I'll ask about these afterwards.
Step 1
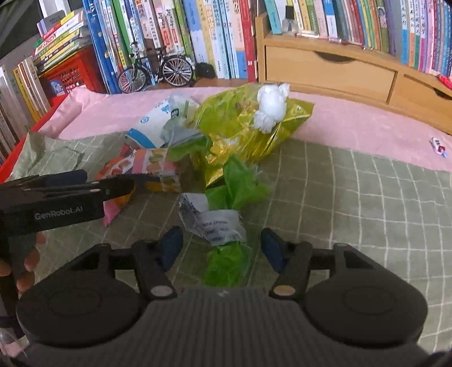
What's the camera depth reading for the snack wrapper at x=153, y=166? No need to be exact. Looks like 17 centimetres.
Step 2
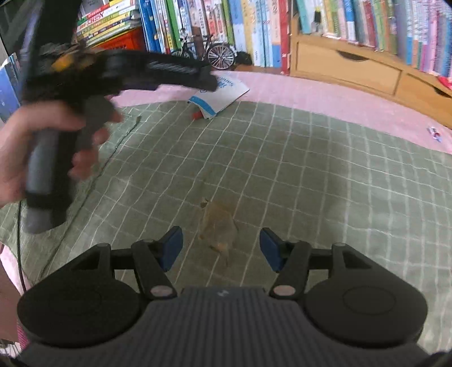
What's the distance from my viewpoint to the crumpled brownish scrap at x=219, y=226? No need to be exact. 21 centimetres or so.
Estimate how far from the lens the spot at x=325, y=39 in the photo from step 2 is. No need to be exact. Looks like 32 centimetres.
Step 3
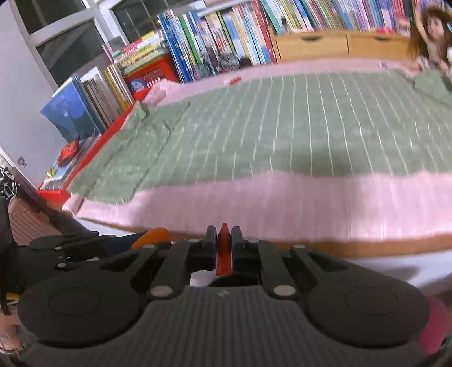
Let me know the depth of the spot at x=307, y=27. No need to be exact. 51 centimetres from the camera.
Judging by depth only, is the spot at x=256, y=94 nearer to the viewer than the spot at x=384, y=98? no
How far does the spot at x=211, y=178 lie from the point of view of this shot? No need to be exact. I'd estimate 32 centimetres.
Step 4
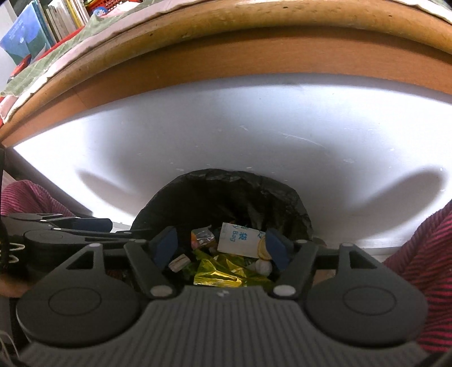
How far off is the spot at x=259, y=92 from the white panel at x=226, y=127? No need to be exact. Just about 5 centimetres.
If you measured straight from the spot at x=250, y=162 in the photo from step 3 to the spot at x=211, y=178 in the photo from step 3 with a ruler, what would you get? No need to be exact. ~6 centimetres
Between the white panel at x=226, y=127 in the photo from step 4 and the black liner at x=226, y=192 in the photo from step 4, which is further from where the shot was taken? That's the black liner.
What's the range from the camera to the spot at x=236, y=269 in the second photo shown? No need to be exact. Approximately 18 centimetres.
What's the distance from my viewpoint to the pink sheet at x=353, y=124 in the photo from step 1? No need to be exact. It's about 25 centimetres away.
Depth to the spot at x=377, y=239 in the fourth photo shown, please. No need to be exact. Looks like 33 centimetres.
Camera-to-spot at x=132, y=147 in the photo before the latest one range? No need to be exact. That's 48 centimetres.
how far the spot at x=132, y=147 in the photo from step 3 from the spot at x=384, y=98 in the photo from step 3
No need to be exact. It comes to 58 centimetres.
